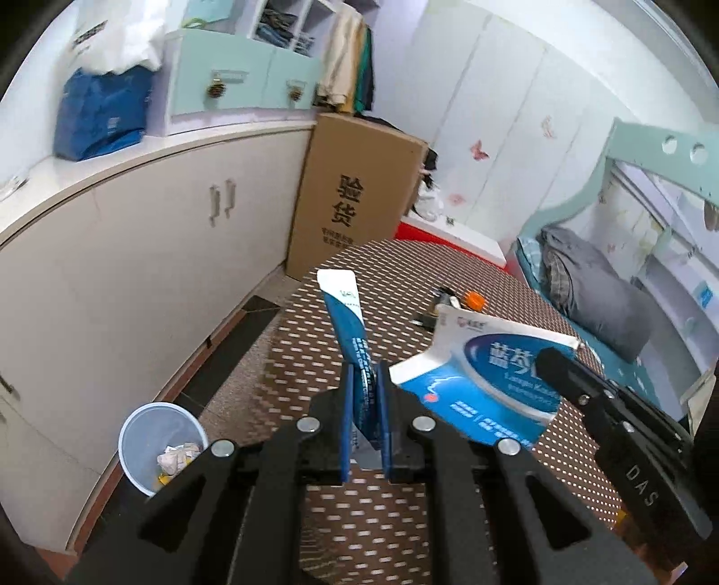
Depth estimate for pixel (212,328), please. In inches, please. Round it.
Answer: Pixel (212,328) sits about 37 inches away.
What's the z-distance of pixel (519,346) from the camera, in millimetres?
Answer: I'd estimate 141 millimetres.
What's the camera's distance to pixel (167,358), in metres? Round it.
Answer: Approximately 0.70 metres.
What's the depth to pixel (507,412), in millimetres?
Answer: It's 135 millimetres away.
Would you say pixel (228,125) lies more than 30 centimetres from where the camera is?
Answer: yes
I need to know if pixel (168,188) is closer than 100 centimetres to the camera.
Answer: yes
